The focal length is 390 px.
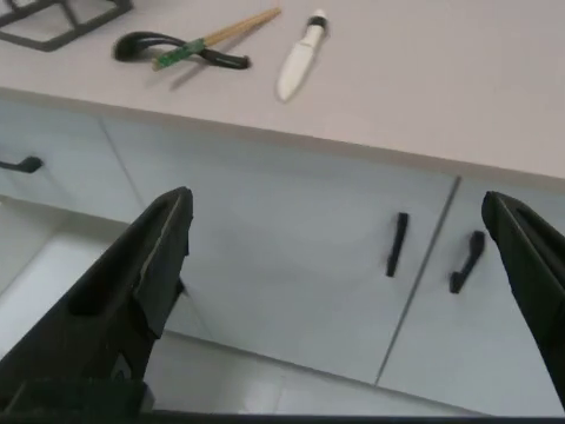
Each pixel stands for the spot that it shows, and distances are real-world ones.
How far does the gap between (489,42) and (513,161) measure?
0.263 m

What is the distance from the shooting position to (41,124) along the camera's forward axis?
49.0 centimetres

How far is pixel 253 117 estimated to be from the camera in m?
0.393

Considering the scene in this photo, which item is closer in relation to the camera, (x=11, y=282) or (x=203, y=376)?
(x=11, y=282)

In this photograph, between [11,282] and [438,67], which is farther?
[11,282]

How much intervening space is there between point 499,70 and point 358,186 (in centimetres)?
24.4

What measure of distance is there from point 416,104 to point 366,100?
5.4cm

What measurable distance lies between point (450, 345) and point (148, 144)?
0.615 meters

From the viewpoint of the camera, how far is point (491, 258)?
47.6 centimetres

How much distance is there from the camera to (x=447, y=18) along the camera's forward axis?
0.577 meters

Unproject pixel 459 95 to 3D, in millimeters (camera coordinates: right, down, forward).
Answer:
(201, -132, 424)

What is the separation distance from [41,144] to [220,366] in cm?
71.1

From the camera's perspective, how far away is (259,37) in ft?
1.716

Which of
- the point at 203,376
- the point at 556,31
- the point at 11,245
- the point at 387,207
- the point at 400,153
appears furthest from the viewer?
the point at 203,376

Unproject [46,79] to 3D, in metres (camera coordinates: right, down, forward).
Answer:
(-0.262, -0.148, 0.447)

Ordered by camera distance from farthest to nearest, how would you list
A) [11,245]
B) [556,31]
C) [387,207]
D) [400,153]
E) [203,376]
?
[203,376] → [11,245] → [556,31] → [387,207] → [400,153]

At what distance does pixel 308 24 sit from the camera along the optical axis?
0.523 metres

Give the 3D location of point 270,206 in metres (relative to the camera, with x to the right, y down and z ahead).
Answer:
(-0.015, -0.007, 0.500)

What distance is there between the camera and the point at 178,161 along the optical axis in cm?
47.4

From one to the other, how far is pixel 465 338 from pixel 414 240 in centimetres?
28.9

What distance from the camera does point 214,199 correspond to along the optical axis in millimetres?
517

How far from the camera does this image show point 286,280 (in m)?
0.649
